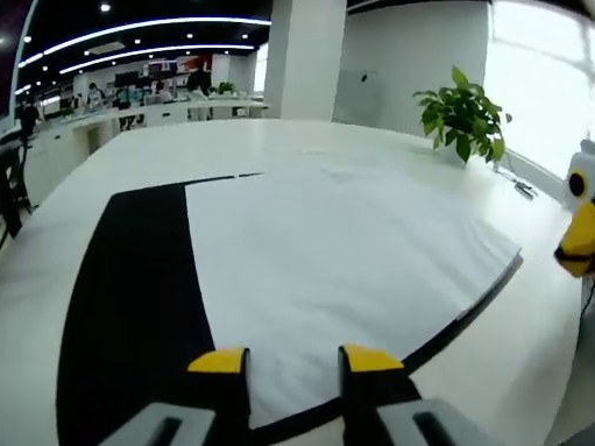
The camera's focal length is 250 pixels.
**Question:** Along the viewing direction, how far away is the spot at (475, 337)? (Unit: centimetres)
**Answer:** The camera is 13cm from the spot at (475, 337).

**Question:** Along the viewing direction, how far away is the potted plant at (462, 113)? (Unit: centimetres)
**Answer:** The camera is 67cm from the potted plant at (462, 113).

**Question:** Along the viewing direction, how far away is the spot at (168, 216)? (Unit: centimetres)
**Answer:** The camera is 23cm from the spot at (168, 216).

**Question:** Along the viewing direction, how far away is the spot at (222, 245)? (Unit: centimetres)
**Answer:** The camera is 20cm from the spot at (222, 245).

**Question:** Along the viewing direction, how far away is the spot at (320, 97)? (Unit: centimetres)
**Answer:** The camera is 277cm from the spot at (320, 97).

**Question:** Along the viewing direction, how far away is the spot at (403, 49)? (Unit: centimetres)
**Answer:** The camera is 236cm from the spot at (403, 49).

